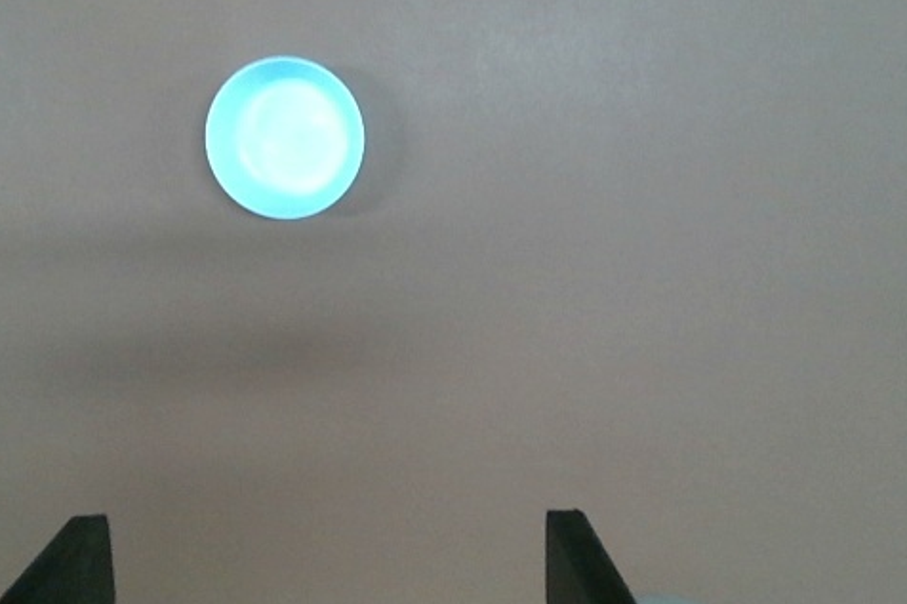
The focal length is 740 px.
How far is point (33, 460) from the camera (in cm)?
65.4
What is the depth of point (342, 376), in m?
0.630
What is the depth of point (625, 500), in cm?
63.9
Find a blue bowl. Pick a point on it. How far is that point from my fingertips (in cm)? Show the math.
Where the fingertips would meet: pixel (329, 525), depth ≈ 16.4 cm
Blue bowl: pixel (282, 138), depth ≈ 59.2 cm
Ahead = object depth − fingertip depth = 59.2 − 16.4 = 42.8 cm
Right of the fingertips ≈ -6.6 cm
Down from the fingertips ≈ -15.5 cm
Total distance = √(ahead² + right² + down²) = √(42.8² + (-6.6)² + (-15.5)²) = 46.0 cm
